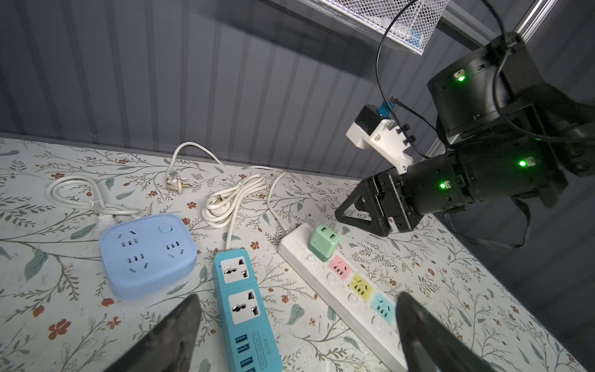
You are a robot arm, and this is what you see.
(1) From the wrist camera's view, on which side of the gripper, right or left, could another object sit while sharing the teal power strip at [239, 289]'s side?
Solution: left
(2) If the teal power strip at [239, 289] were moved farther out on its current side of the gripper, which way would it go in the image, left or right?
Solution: left
